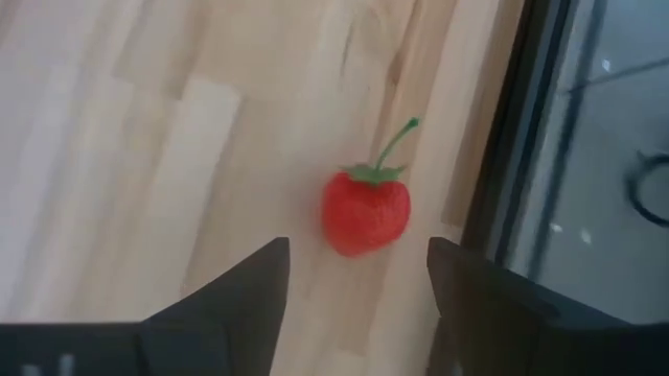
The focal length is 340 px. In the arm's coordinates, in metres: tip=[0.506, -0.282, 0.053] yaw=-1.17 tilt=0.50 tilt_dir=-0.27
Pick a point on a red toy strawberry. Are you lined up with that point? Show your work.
Red toy strawberry: at (366, 196)
Spot straight below the gripper: (327, 234)
Error right in the image ≈ 0.012 m
Error up in the image ≈ 0.016 m
Image right, in the arm's axes = (cos(yaw), sin(yaw)) = (cos(-1.17), sin(-1.17)) = (0.390, -0.921)
Image up, in the arm's axes = (-sin(yaw), cos(yaw)) = (0.921, 0.390)
Move = error right × image right + error up × image up = 0.012 × (0.390, -0.921) + 0.016 × (0.921, 0.390) = (0.019, -0.005) m
New position = tip + move = (0.506, -0.282) + (0.019, -0.005) = (0.525, -0.287) m
Distance to move = √(0.019² + (-0.005)²) = 0.01965 m
Lined up (within 0.02 m)? 0.01965 < 0.02, so yes
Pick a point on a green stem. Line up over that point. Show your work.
Green stem: at (382, 158)
Spot straight below the gripper: (327, 234)
Error right in the image ≈ 0.029 m
Error up in the image ≈ 0.035 m
Image right, in the arm's axes = (cos(yaw), sin(yaw)) = (cos(-1.17), sin(-1.17)) = (0.390, -0.921)
Image up, in the arm's axes = (-sin(yaw), cos(yaw)) = (0.921, 0.390)
Move = error right × image right + error up × image up = 0.029 × (0.390, -0.921) + 0.035 × (0.921, 0.390) = (0.044, -0.013) m
New position = tip + move = (0.506, -0.282) + (0.044, -0.013) = (0.550, -0.295) m
Distance to move = √(0.044² + (-0.013)²) = 0.046 m
Lined up to begin with (within 0.02 m)? 0.046 ≥ 0.02, so no
